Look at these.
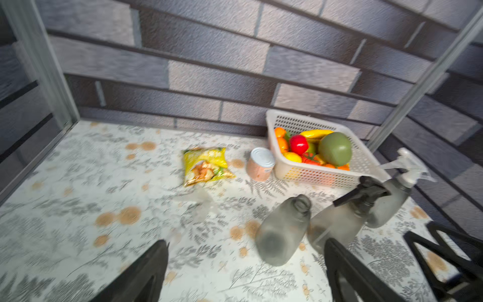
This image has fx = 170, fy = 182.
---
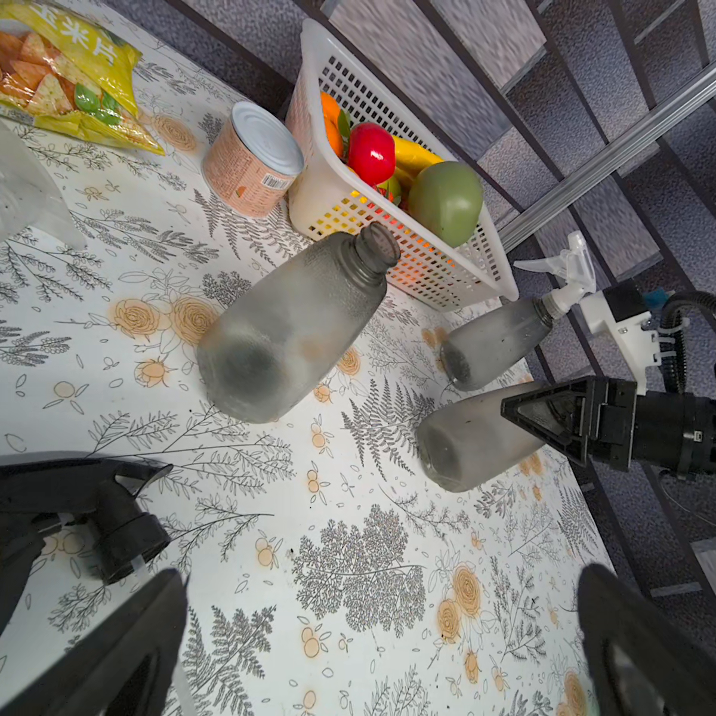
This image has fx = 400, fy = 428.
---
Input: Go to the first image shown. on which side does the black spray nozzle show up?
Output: right
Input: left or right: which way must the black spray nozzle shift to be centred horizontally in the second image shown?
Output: right
